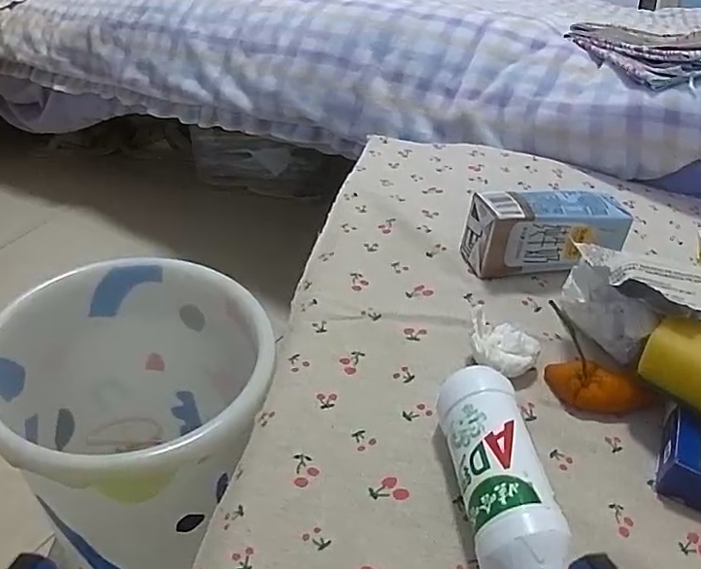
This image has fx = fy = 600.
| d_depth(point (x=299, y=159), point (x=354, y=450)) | 0.840 meters |
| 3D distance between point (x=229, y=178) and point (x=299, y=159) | 0.145 meters |
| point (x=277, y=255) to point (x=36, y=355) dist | 0.630 meters |
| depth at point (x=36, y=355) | 0.370 meters |
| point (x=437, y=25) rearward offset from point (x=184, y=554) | 0.346 meters |
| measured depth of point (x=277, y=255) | 0.986 meters |
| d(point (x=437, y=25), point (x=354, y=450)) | 0.584 meters |
